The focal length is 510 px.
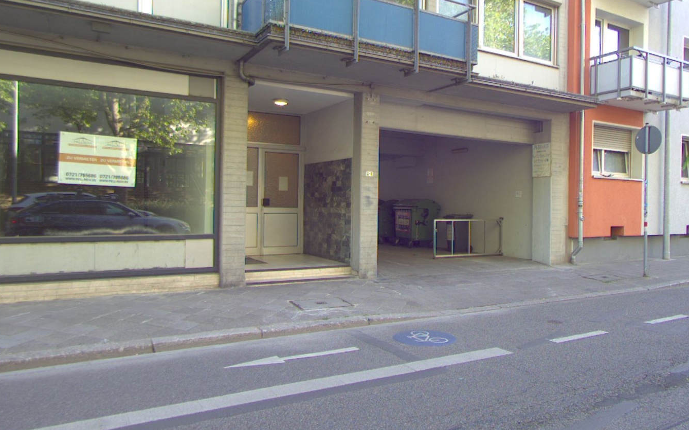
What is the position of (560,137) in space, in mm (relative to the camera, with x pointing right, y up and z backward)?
(5239, 1806, -12099)

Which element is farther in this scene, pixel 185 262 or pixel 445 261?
pixel 445 261

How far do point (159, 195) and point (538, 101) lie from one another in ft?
31.0

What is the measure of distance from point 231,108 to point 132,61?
1560 millimetres

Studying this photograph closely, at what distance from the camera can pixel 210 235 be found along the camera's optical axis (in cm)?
826

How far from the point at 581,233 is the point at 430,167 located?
5092 millimetres

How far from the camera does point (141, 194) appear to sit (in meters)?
16.9

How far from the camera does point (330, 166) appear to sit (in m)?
10.3

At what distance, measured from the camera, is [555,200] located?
1204cm

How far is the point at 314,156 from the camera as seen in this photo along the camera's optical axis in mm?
10942

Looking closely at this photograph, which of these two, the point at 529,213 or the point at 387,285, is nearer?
the point at 387,285

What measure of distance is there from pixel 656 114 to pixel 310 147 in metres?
9.86

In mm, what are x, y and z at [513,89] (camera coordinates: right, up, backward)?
(3414, 2438, -10056)

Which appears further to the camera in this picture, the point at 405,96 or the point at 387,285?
the point at 405,96

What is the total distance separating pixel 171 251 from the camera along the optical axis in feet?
26.2

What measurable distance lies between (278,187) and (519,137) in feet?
19.5

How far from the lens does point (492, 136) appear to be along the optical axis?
1198 centimetres

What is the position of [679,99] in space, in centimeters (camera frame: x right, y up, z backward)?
(839, 278, -1236)

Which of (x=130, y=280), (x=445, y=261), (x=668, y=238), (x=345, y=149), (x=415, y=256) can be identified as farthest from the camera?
(x=668, y=238)

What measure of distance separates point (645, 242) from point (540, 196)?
4.28m

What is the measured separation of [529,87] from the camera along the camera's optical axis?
1021 cm

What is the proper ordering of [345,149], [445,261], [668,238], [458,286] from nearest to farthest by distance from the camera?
[458,286]
[345,149]
[445,261]
[668,238]

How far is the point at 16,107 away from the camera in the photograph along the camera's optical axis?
38.6 feet
